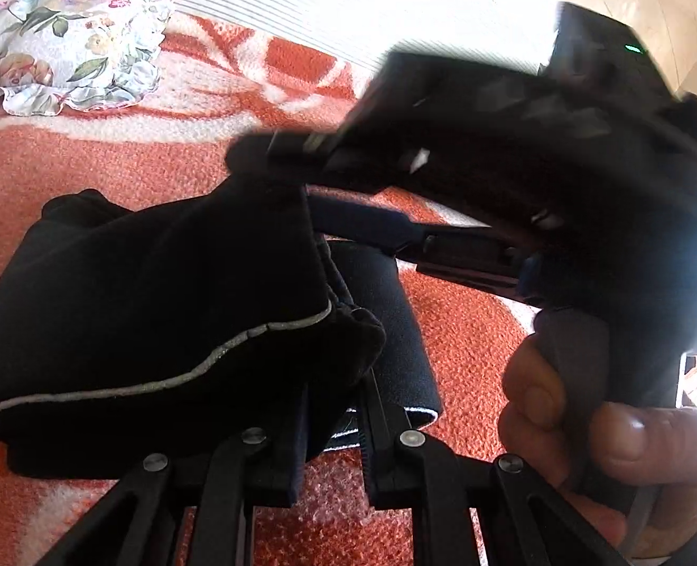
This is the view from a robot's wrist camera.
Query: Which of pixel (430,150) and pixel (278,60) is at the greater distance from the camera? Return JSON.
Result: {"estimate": "pixel (278,60)"}
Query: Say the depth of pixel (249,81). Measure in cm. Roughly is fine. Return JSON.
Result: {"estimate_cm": 38}
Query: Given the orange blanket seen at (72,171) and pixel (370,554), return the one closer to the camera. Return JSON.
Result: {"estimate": "pixel (370,554)"}
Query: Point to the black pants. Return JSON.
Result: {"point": [152, 313]}
